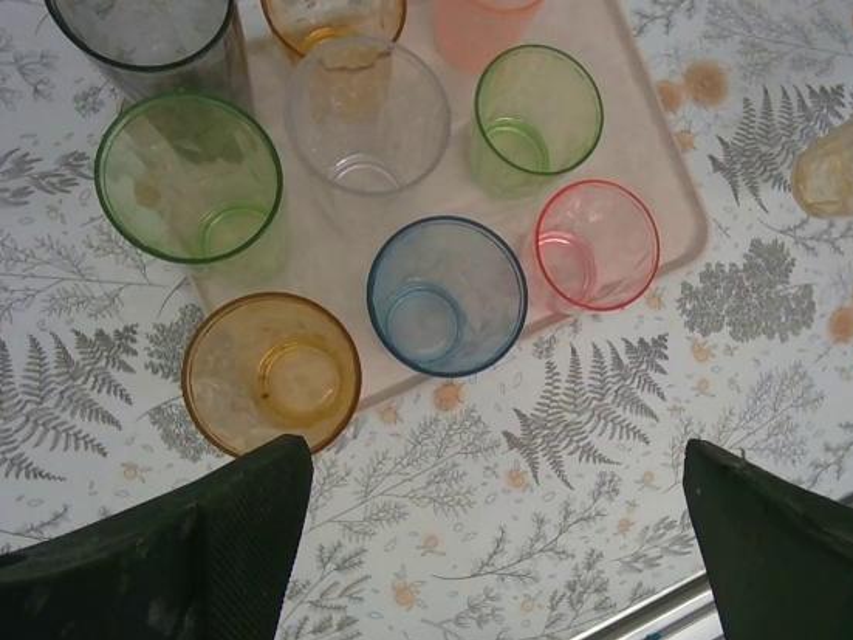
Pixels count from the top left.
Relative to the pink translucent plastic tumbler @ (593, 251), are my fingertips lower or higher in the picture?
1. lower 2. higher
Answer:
1
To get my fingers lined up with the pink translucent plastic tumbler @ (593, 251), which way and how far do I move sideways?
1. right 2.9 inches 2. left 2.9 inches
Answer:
1
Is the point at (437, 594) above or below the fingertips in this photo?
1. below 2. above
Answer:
1
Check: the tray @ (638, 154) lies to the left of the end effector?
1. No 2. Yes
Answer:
1
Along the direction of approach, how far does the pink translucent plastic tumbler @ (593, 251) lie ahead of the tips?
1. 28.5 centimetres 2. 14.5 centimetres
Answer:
1
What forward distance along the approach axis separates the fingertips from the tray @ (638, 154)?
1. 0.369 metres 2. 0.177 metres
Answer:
1
